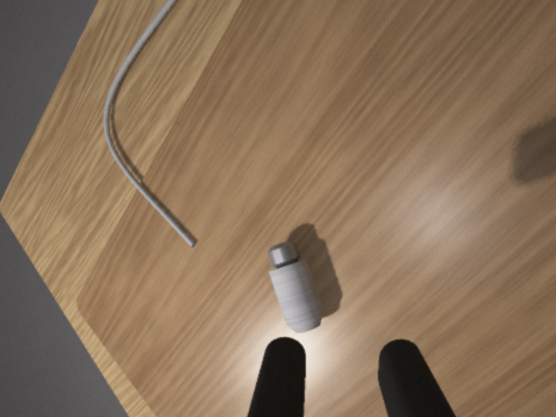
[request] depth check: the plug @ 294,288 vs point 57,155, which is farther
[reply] Point 57,155.
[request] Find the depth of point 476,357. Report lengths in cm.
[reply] 17.9 centimeters.
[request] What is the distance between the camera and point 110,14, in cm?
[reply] 31.1 centimeters.
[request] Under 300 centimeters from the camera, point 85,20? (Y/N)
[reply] Y.
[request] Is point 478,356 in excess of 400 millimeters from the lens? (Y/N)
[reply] N.
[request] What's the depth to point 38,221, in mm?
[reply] 373 millimeters.
